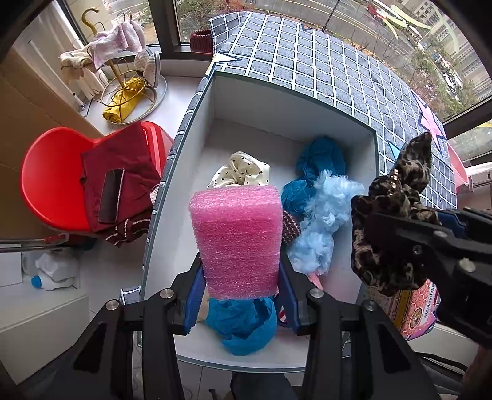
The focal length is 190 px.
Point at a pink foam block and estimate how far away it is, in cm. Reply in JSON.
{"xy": [236, 222], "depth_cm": 8.3}
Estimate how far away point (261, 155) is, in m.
0.249
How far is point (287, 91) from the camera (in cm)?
16.4
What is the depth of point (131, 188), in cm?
45.3
